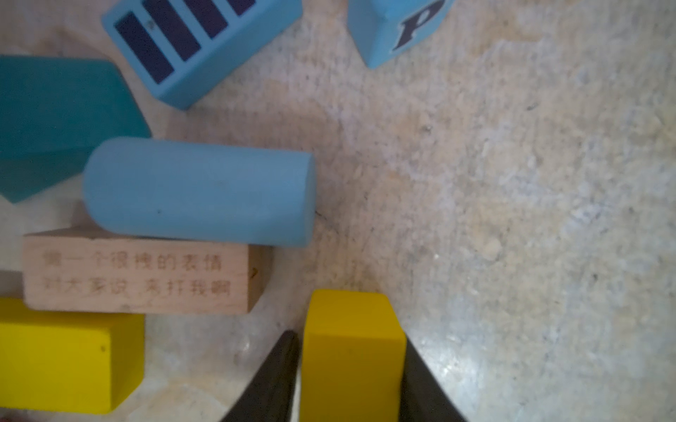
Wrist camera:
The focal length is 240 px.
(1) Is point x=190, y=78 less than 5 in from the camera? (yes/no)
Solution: Yes
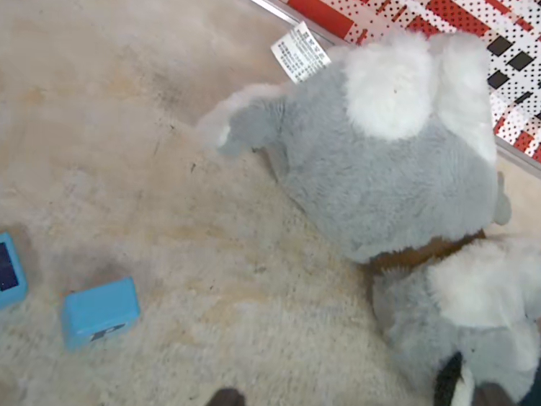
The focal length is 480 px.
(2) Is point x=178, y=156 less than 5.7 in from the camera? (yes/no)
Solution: No
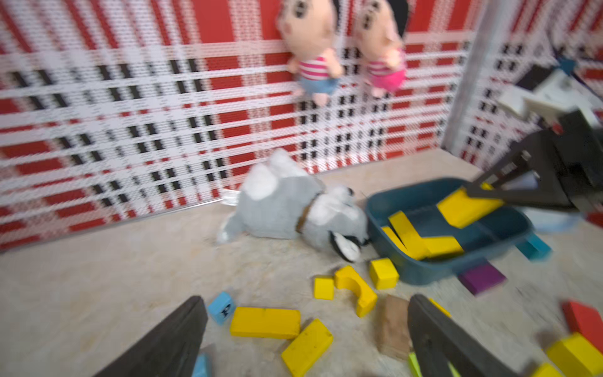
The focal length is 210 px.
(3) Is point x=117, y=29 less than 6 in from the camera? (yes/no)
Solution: No
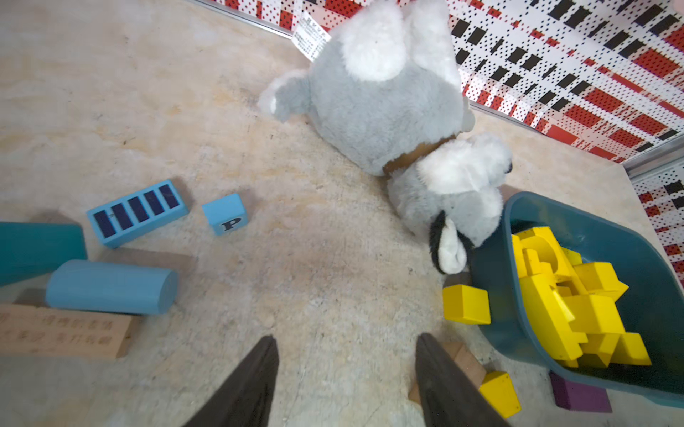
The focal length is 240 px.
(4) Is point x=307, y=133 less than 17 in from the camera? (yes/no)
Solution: Yes
